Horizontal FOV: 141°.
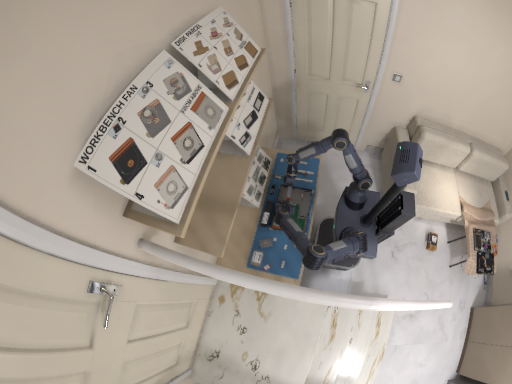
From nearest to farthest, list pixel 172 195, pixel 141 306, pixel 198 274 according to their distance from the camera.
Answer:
pixel 172 195 → pixel 141 306 → pixel 198 274

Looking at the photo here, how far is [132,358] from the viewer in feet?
1.893

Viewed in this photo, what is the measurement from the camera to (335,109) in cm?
205.3

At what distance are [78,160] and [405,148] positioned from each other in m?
1.008

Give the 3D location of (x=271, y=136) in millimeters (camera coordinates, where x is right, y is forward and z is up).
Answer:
(183, 2390, 655)

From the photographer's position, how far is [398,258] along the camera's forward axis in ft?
6.001

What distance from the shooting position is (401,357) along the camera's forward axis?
4.329 feet

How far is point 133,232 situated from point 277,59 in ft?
6.128

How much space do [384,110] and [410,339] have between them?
2.511 m

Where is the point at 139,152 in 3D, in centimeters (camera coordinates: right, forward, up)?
(-27.9, 43.8, 9.5)

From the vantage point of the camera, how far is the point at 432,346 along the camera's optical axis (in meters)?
1.255

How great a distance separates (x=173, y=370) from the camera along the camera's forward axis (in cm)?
89.6

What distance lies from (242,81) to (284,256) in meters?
1.040

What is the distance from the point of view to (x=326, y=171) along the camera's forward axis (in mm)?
2434

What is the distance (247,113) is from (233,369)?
5.484ft

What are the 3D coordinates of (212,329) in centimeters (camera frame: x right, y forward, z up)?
(-31.6, 125.7, -99.8)

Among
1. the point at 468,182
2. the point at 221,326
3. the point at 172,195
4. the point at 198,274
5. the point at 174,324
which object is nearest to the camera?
the point at 172,195

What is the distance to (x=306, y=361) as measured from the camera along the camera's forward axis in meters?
1.062

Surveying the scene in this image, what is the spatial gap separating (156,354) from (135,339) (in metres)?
0.251

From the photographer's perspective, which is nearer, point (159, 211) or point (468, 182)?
point (159, 211)

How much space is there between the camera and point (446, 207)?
5.007ft

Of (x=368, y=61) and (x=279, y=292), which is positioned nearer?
(x=279, y=292)

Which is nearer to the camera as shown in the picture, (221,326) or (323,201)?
(221,326)
